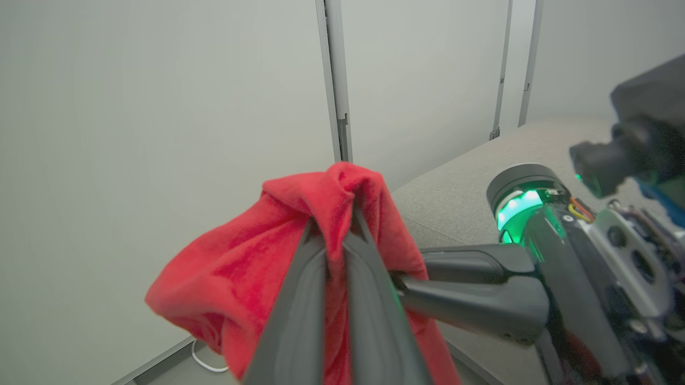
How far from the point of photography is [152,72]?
46.2cm

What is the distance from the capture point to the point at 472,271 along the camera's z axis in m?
0.112

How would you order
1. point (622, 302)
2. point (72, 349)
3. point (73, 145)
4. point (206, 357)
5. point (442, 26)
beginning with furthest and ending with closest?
1. point (442, 26)
2. point (206, 357)
3. point (72, 349)
4. point (73, 145)
5. point (622, 302)

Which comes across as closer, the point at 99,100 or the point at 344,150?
the point at 99,100

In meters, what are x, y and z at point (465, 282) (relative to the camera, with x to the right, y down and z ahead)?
(0.054, 0.043, 0.114)

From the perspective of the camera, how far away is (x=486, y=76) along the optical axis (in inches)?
50.15

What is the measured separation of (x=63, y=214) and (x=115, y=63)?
278 mm

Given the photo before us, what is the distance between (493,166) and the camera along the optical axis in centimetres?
64.9

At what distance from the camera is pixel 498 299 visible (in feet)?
0.321

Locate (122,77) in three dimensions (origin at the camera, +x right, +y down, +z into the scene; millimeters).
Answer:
(-382, -185, 437)

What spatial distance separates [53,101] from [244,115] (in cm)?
31.3

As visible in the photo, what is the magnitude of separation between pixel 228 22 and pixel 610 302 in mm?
655

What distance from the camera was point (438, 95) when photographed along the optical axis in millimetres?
1059

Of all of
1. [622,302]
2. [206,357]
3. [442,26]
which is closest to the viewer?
[622,302]

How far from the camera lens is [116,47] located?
1.379 feet

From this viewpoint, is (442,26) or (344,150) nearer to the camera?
(344,150)

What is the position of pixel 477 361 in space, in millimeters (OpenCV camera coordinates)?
(244, 322, 463)

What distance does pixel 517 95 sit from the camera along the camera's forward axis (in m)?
1.363

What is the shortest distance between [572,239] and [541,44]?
1.550m

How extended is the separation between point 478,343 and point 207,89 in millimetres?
700

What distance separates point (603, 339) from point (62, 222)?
26.54 inches

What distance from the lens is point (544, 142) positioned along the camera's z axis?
30.23 inches

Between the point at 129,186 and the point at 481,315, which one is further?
the point at 129,186
